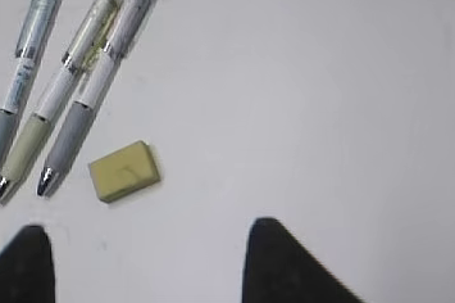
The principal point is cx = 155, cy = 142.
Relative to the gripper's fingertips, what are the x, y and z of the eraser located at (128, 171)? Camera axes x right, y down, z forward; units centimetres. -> (-1.2, -1.1, 18.7)
